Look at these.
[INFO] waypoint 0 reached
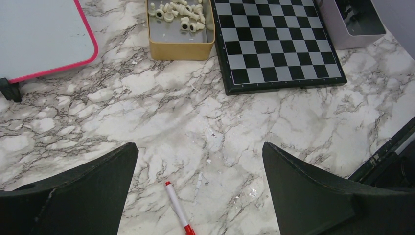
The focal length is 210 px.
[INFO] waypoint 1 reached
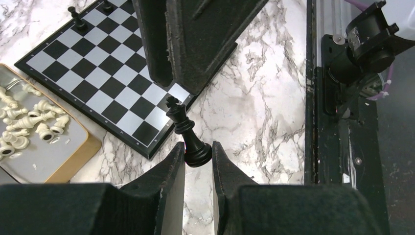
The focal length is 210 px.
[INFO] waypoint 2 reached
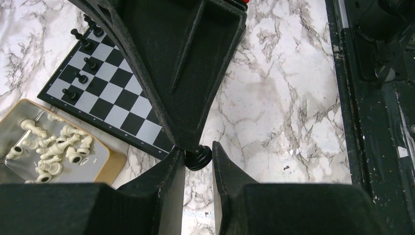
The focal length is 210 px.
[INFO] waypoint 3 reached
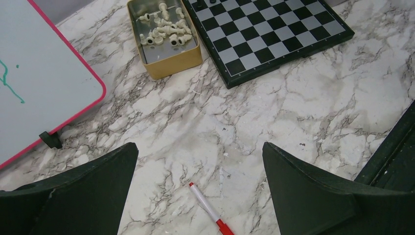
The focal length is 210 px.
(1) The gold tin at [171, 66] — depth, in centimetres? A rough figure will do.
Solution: ~42 centimetres
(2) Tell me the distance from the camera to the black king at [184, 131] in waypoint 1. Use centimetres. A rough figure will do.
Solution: ~13 centimetres
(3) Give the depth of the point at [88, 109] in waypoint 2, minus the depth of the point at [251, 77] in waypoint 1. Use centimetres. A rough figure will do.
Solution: -7 centimetres
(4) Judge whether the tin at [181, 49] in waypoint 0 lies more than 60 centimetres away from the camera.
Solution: No
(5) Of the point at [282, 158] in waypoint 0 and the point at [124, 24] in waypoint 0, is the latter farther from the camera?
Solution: Yes
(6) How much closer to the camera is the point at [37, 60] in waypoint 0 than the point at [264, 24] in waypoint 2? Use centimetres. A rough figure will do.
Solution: 10 centimetres
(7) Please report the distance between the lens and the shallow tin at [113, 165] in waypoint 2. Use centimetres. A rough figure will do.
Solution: ~31 centimetres
